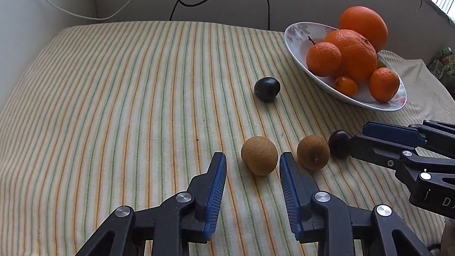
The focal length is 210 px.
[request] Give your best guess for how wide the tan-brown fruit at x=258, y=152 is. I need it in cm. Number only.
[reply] 2.3
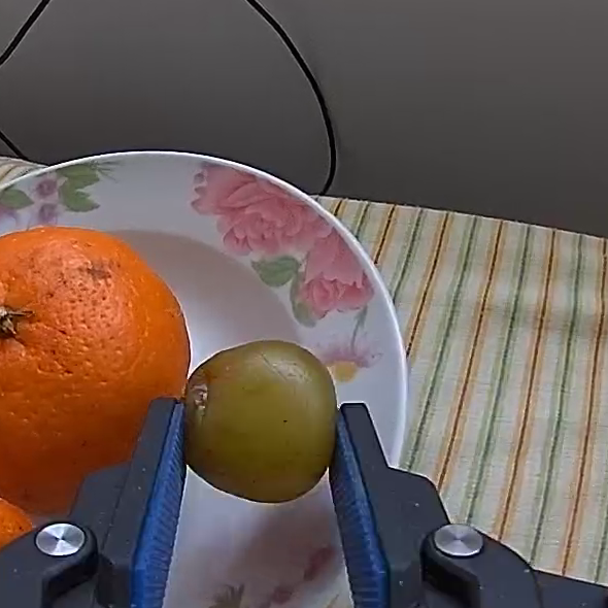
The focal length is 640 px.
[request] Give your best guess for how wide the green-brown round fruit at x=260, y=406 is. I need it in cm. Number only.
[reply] 2.7
